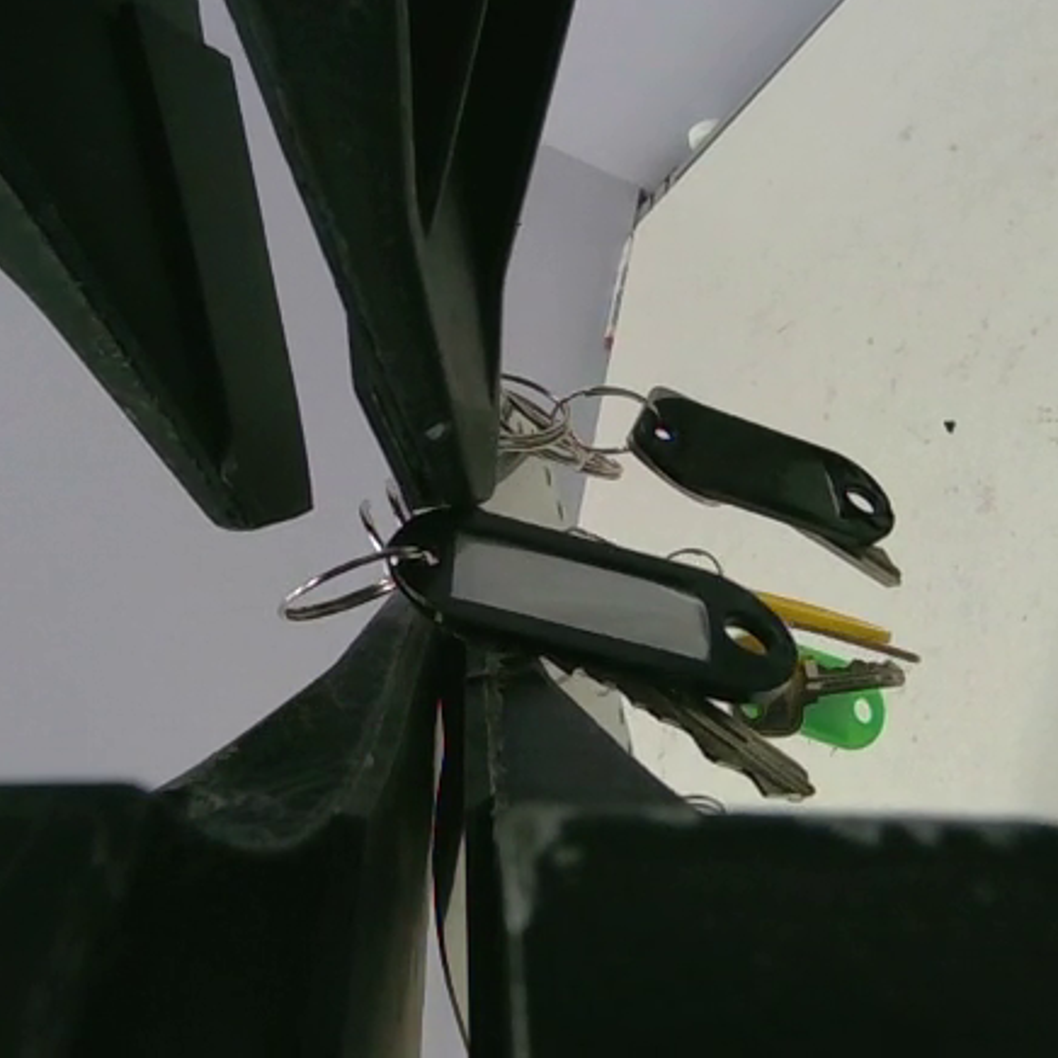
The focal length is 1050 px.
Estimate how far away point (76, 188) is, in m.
0.103
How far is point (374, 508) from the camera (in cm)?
84.7
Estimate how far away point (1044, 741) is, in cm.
36.5
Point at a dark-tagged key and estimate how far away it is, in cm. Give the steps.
Pixel: (731, 462)
Endpoints: (639, 417), (888, 531)
Size in the image = sqrt((888 - 639)**2 + (531 - 417)**2) = 274 px
True size ~ 4.7 cm
Depth = focal length * true size / size in the image = 1050 * 4.7 / 274 = 18.0 cm
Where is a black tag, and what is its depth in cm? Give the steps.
Pixel: (588, 603)
Endpoints: (412, 558), (795, 656)
Size in the image = sqrt((795 - 412)**2 + (656 - 558)**2) = 395 px
True size ~ 4.5 cm
Depth = focal length * true size / size in the image = 1050 * 4.5 / 395 = 12.0 cm
